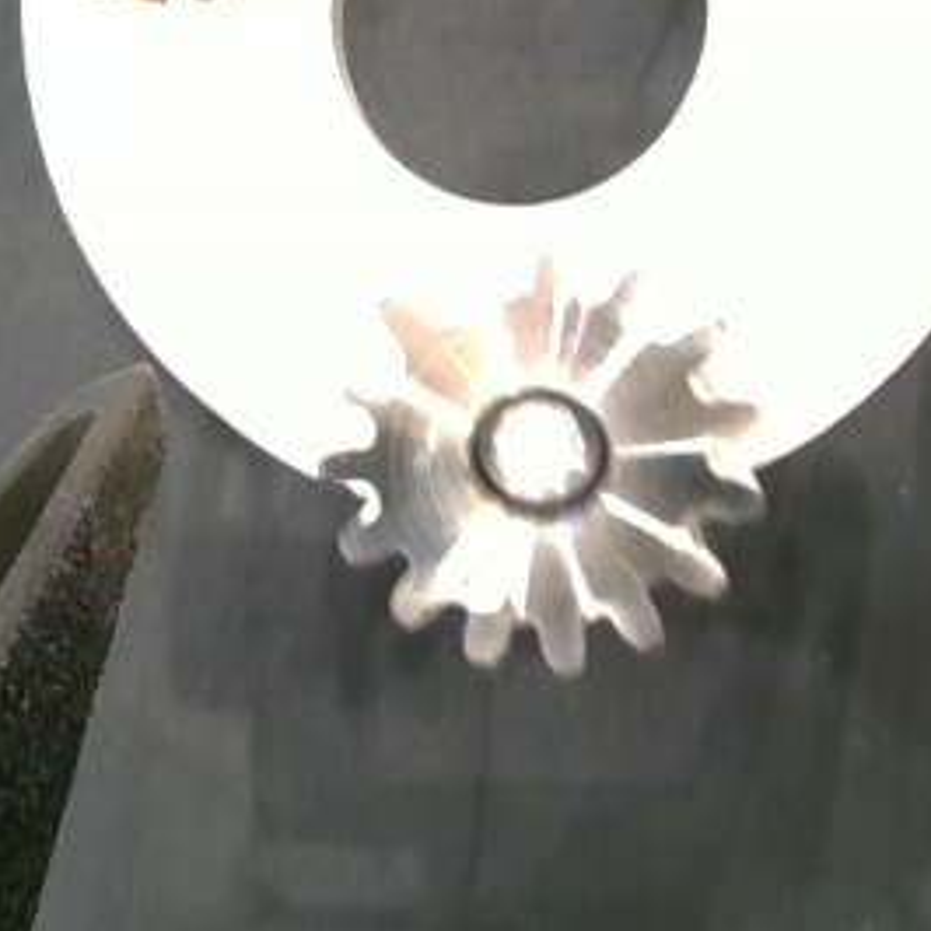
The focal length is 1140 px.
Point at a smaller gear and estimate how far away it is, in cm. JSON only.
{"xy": [544, 474], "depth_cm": 11.5}
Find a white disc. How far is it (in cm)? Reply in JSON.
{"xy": [806, 208], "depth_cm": 15.2}
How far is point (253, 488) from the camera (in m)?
0.173
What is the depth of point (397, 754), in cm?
17.8
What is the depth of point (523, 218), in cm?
15.6
